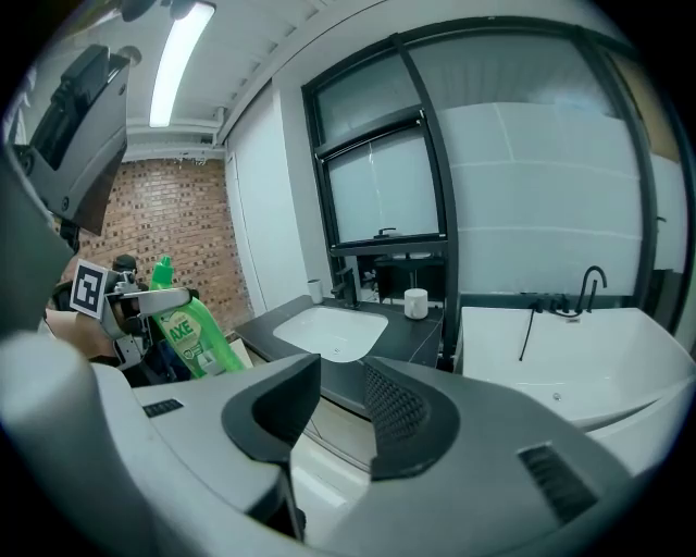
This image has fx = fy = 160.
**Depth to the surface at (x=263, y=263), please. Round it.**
156 cm

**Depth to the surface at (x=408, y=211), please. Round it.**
100 cm

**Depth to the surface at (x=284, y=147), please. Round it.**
98 cm

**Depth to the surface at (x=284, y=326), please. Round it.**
66 cm

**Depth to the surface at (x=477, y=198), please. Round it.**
75 cm

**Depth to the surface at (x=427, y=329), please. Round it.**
49 cm

